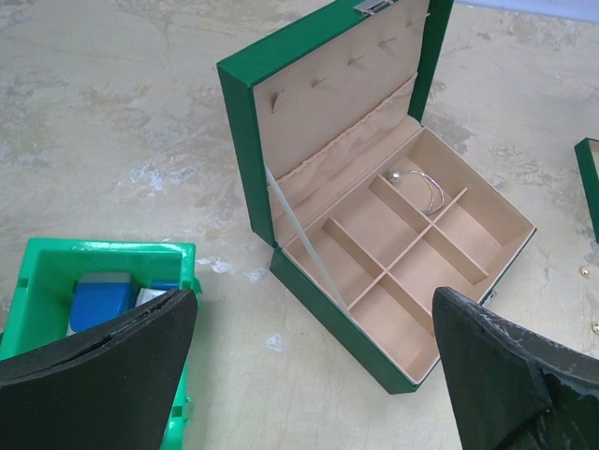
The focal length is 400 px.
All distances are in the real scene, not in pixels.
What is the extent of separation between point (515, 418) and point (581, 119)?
0.666 m

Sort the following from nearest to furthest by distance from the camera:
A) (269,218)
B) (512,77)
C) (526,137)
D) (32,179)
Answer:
(269,218) → (32,179) → (526,137) → (512,77)

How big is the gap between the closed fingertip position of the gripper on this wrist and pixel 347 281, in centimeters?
27.2

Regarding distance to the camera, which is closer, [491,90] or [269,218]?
[269,218]

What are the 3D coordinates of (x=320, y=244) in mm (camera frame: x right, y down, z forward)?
(23, 20, 425)

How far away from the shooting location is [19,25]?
48.9 cm

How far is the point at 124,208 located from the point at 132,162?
54mm

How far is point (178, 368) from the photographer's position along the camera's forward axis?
0.438 feet

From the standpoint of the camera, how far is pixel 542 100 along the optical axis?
0.583 m

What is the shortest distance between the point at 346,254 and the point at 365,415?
6.19 inches

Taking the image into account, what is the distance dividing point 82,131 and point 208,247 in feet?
0.611

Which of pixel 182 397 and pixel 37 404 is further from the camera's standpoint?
pixel 182 397

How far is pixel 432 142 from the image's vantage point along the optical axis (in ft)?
1.455

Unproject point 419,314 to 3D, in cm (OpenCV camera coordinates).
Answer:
(12.1, 9.0, 39.5)

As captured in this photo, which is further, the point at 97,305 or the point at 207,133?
the point at 207,133

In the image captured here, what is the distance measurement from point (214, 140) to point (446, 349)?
0.392 metres

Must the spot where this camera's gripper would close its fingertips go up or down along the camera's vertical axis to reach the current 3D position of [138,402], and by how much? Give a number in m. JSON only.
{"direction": "down", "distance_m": 0.019}

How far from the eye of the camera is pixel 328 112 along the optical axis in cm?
32.9

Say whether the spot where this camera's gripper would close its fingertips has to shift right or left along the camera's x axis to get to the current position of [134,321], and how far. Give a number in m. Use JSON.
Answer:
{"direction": "left", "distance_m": 0.048}

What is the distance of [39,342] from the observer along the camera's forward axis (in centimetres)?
31.1

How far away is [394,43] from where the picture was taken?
0.341 meters

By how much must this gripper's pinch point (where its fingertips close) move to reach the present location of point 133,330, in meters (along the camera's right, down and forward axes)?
(-0.046, 0.000, -0.044)

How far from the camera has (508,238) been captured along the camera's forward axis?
17.31 inches

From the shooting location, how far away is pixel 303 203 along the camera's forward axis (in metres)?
0.380

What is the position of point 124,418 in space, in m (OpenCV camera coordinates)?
(-0.042, 0.046, 0.099)

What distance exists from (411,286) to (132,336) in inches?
14.05

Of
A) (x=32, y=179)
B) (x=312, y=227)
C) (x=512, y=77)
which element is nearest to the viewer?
(x=312, y=227)
